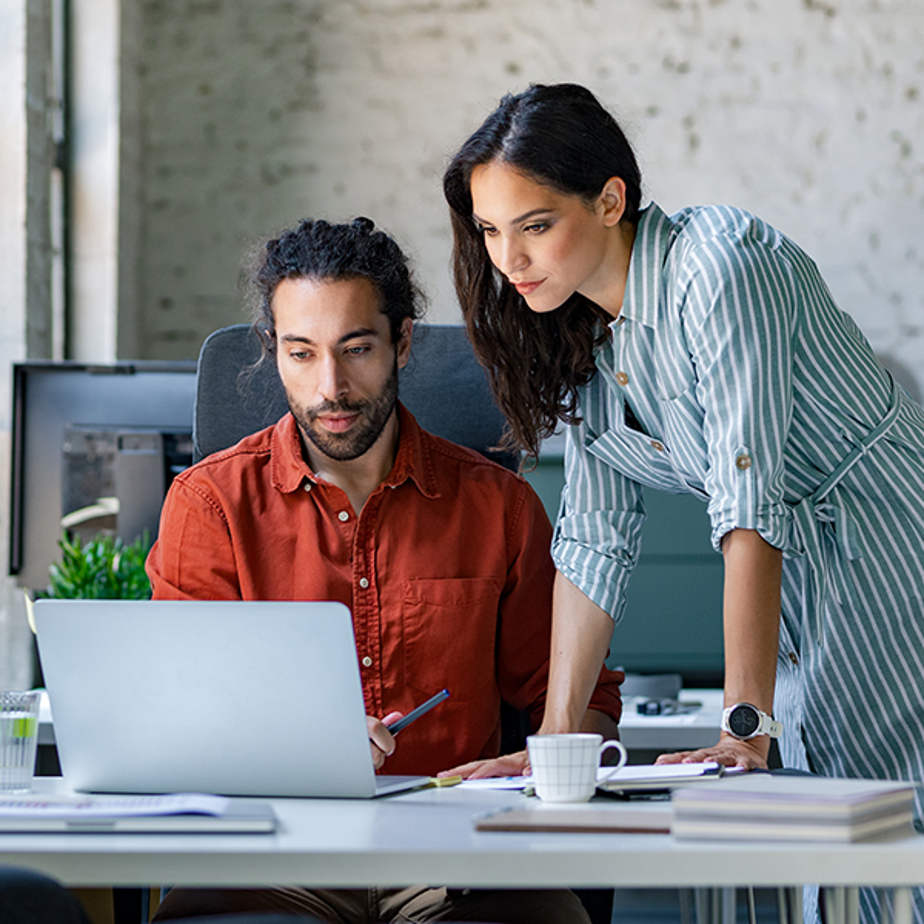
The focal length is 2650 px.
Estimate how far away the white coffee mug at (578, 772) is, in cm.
294.0
